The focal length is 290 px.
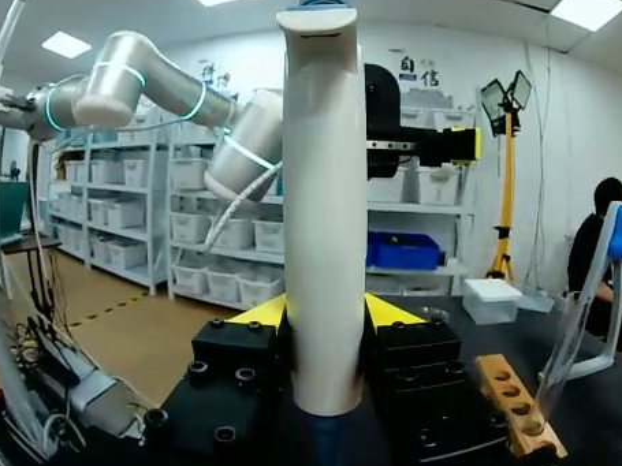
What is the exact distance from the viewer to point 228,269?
2262 mm

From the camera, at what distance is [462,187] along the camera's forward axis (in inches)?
79.72

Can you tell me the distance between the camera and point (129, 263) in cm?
248.5

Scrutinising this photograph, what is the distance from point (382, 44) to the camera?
2125 millimetres

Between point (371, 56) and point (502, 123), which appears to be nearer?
point (502, 123)

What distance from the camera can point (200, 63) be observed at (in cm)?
253.1

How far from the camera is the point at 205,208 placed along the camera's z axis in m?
2.61

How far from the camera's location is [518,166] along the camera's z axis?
2.00m

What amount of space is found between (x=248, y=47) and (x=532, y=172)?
298.9 centimetres

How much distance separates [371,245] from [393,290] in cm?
48.2

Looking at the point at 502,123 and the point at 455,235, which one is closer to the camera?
the point at 502,123

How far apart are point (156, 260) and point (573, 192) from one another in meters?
4.00

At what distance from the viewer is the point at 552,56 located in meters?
1.72

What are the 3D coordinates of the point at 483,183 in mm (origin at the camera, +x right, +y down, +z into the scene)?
(1439, -373, 2082)

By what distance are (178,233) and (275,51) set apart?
6.190 ft

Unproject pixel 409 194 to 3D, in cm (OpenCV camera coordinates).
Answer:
(68.1, -25.6, 190.6)

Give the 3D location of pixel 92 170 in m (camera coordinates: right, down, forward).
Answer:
(-2.385, -0.569, 2.410)

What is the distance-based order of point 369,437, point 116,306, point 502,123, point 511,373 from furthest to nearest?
point 116,306
point 502,123
point 369,437
point 511,373

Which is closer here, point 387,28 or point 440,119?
point 440,119

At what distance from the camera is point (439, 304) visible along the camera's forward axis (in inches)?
25.56

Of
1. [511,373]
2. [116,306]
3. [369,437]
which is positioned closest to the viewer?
[511,373]

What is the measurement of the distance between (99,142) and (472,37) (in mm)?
4068

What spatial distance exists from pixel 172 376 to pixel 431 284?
1932 mm
